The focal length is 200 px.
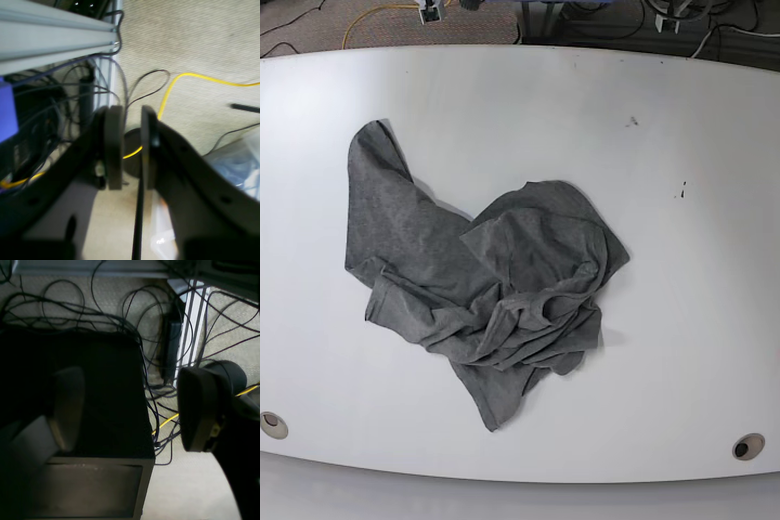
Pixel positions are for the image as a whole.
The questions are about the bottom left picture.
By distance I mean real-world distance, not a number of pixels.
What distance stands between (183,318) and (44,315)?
0.432 meters

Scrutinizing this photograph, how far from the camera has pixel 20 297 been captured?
602 mm

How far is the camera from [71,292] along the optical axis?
590 millimetres

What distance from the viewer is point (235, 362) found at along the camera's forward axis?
0.736m

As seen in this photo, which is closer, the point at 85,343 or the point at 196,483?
the point at 85,343

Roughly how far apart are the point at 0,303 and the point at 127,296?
39.1cm

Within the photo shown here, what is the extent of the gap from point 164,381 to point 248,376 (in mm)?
356

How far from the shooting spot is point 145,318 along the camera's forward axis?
625 millimetres

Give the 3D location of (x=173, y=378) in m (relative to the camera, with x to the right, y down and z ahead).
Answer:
(0.156, -0.040, 0.690)

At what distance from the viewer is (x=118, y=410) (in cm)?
31.8

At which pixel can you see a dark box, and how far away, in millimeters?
(89,477), 269 millimeters

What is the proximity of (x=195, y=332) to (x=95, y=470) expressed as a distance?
0.519m

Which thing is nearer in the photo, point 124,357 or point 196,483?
point 124,357

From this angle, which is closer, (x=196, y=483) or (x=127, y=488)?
(x=127, y=488)

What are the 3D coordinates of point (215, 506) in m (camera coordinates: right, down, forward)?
(0.550, 0.749, 1.230)

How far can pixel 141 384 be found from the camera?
0.384m

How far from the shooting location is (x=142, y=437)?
275 millimetres

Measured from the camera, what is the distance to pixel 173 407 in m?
0.768
